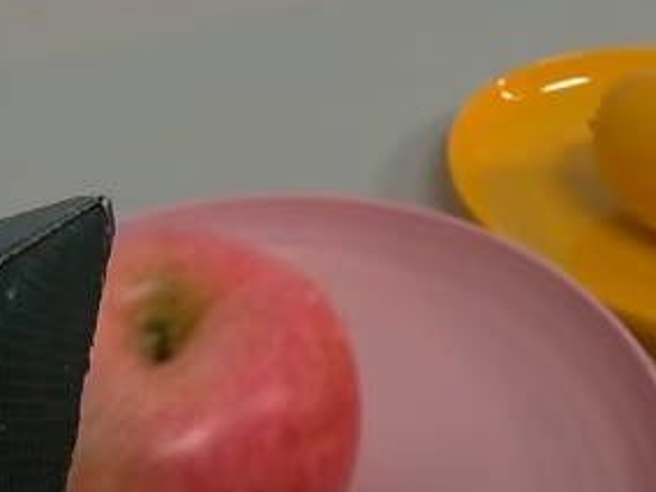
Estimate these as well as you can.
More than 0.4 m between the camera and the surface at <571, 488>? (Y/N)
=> N.
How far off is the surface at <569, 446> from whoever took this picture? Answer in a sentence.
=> The estimated depth of the surface at <569, 446> from the camera is 0.224 m.
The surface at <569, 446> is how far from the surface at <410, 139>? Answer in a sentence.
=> Measured point to point, the surface at <410, 139> and the surface at <569, 446> are 0.175 m apart.
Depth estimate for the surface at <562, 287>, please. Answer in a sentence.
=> The z-distance from the camera to the surface at <562, 287> is 0.250 m.
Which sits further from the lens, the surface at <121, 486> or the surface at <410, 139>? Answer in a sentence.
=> Out of the surface at <410, 139> and the surface at <121, 486>, the one further from the camera is the surface at <410, 139>.
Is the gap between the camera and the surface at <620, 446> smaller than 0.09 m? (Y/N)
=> N.
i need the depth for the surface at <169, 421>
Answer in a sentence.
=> The photo places the surface at <169, 421> at a depth of 0.164 m.
